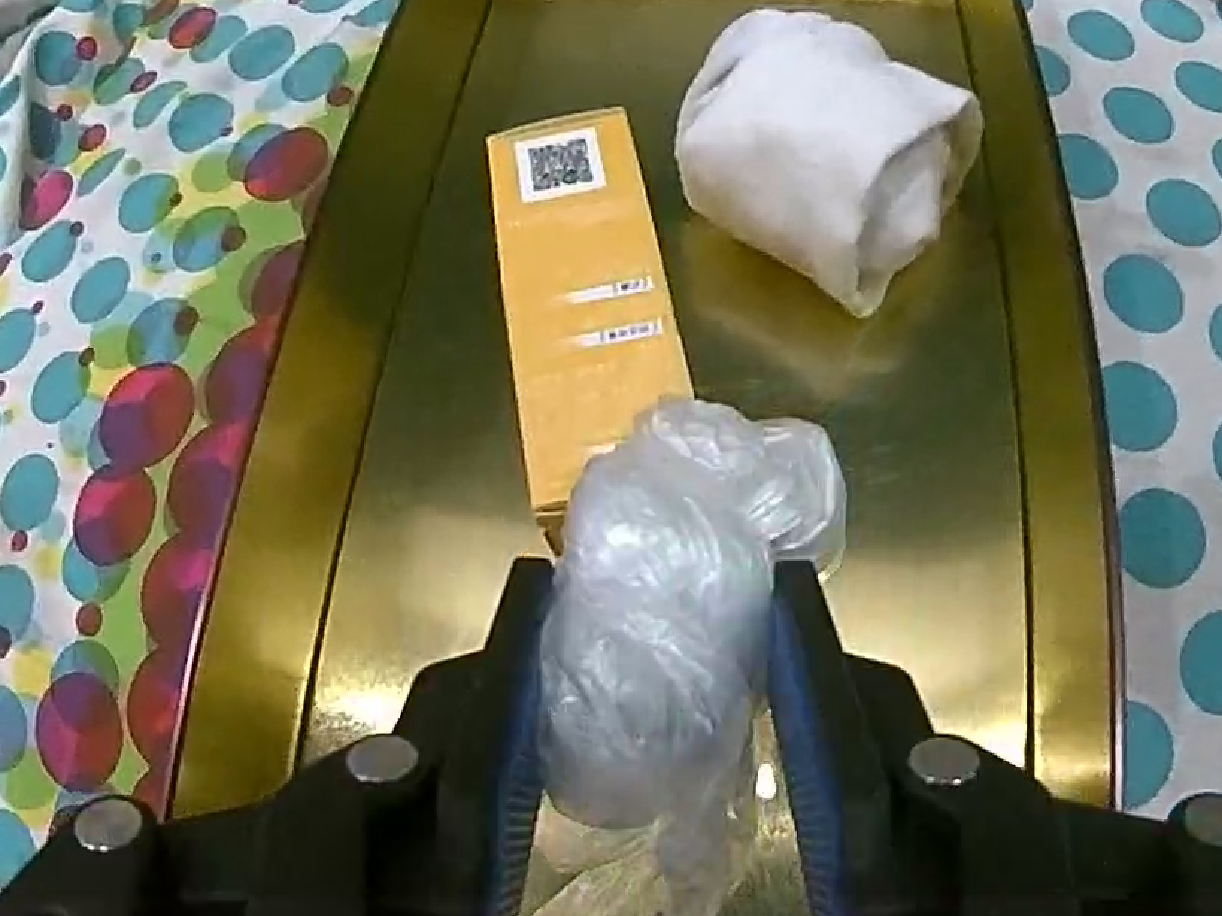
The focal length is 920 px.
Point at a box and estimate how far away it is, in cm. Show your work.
Position in the image: (596, 342)
Endpoints: (507, 335), (672, 311)
Size in pixels = √((672 − 507)² + (335 − 311)²) = 167 px
Physical size ≈ 3.0 cm
Depth = focal length × physical size ÷ size in pixels = 920 × 3.0 ÷ 167 = 16.5 cm
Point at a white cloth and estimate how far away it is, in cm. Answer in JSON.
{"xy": [827, 154], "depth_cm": 18.2}
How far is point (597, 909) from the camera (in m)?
0.116
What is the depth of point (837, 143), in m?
0.182
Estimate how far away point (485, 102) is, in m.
0.262
